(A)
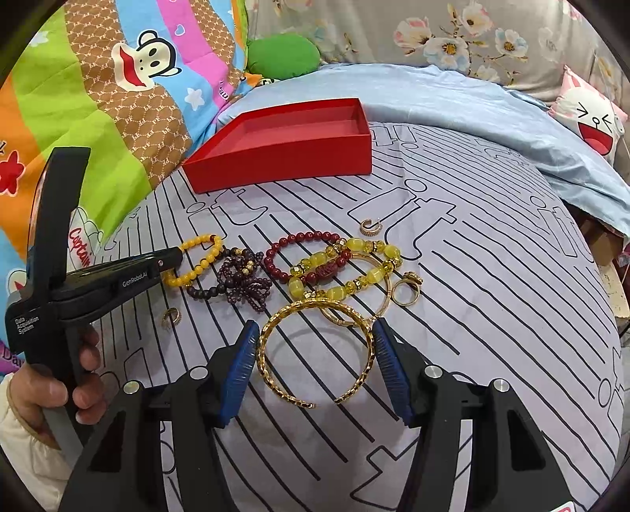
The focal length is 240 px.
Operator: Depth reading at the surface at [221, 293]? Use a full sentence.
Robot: The z-distance from the camera to the surface at [221, 293] is 174 millimetres.
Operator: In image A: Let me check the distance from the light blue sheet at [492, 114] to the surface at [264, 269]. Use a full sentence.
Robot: The vector from the light blue sheet at [492, 114] to the surface at [264, 269] has a length of 594 millimetres.
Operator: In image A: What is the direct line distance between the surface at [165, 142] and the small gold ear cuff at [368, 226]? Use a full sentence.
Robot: A string stretched from the surface at [165, 142] to the small gold ear cuff at [368, 226] would measure 421 millimetres.
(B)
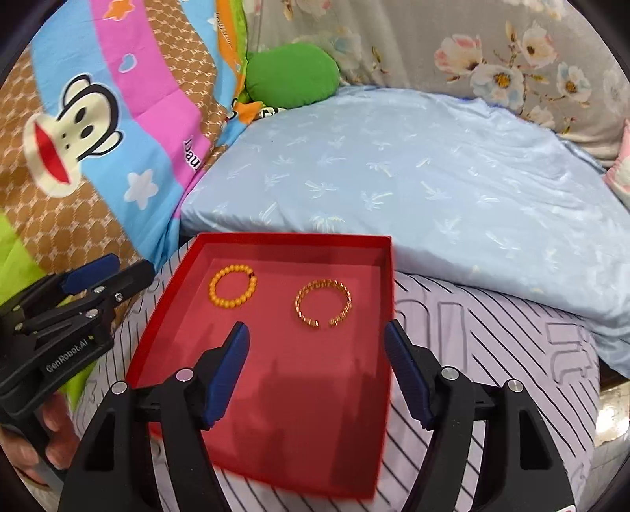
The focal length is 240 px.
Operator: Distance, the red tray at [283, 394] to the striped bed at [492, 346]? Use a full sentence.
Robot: The segment joining the red tray at [283, 394] and the striped bed at [492, 346] has a length of 214 millimetres.
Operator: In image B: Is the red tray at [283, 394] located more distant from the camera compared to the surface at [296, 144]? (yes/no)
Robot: No.
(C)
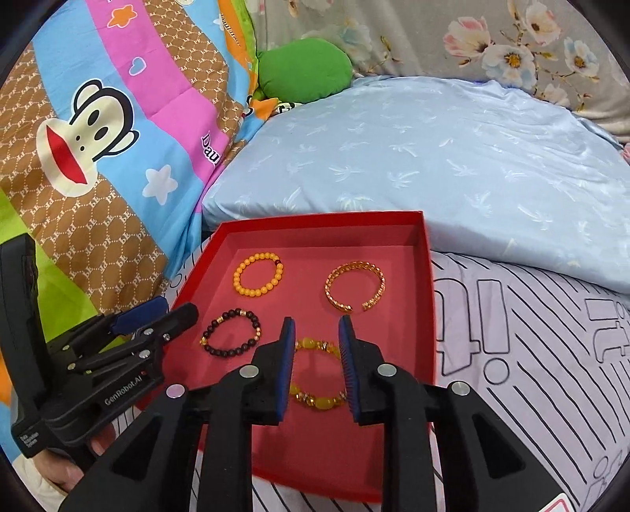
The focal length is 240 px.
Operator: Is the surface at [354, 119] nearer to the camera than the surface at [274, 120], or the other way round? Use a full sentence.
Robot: Checking the surface at [274, 120] against the surface at [354, 119], the one with less depth is the surface at [354, 119].
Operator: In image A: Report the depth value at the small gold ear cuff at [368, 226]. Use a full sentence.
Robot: The distance between the lens and the small gold ear cuff at [368, 226] is 211 millimetres.
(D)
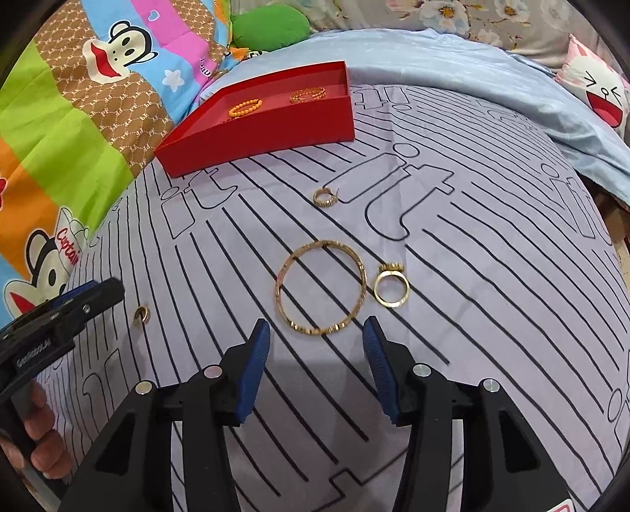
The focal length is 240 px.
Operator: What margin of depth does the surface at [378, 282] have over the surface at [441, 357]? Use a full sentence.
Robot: The difference in camera distance, the surface at [378, 282] minus the surface at [441, 357], is 31 millimetres.
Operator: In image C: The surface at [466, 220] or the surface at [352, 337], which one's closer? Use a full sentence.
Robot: Between the surface at [352, 337] and the surface at [466, 220], the one closer to the camera is the surface at [352, 337].
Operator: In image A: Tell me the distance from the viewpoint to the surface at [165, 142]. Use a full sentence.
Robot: From the lens, the surface at [165, 142] is about 362 millimetres away.
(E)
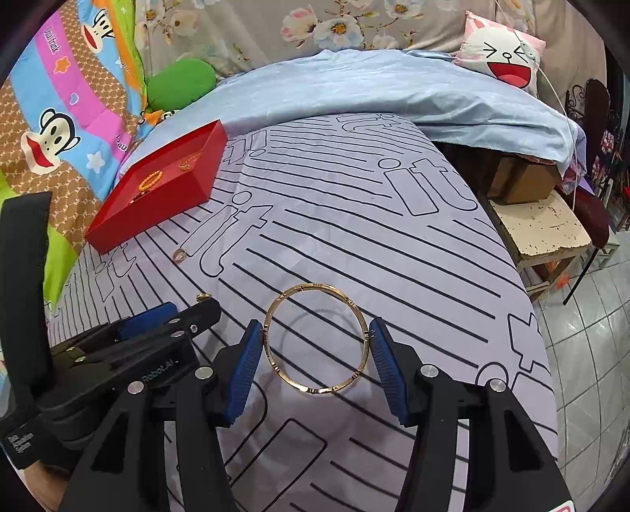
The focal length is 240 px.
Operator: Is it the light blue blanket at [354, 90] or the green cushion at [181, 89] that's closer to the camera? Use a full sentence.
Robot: The nearer to the camera, of the light blue blanket at [354, 90] and the green cushion at [181, 89], is the light blue blanket.
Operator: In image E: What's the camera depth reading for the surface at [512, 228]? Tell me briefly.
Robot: The camera depth at the surface at [512, 228] is 450 millimetres.
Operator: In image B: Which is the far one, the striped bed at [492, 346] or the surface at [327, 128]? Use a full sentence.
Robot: Between the striped bed at [492, 346] and the surface at [327, 128], the one lying at greater depth is the surface at [327, 128].
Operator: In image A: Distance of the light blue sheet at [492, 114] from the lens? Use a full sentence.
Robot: The picture puts the light blue sheet at [492, 114] at a depth of 368 millimetres.
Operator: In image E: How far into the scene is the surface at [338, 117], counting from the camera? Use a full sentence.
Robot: The range from the camera to the surface at [338, 117] is 382 millimetres.
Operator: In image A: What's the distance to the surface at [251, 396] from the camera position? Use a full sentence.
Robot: Seen from the camera, the surface at [251, 396] lies at a depth of 131 millimetres.
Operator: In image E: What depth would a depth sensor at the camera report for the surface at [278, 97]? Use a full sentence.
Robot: Looking through the camera, the surface at [278, 97] is about 452 millimetres away.
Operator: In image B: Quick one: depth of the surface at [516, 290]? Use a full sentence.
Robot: Looking through the camera, the surface at [516, 290] is about 210 millimetres away.
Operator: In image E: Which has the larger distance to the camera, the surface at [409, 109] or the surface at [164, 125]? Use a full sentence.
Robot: Between the surface at [164, 125] and the surface at [409, 109], the one that lies farther from the camera is the surface at [164, 125].
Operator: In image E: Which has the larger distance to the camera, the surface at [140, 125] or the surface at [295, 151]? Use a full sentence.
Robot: From the camera's viewpoint, the farther of the surface at [140, 125] and the surface at [295, 151] is the surface at [140, 125].
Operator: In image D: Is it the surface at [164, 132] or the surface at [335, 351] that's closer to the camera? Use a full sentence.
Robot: Of the surface at [164, 132] and the surface at [335, 351], the shallower in depth is the surface at [335, 351].
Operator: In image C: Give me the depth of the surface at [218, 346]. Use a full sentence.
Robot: The surface at [218, 346] lies at roughly 233 millimetres from the camera.
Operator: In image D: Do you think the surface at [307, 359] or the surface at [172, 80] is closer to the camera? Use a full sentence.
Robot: Measured from the camera, the closer of the surface at [307, 359] and the surface at [172, 80] is the surface at [307, 359].
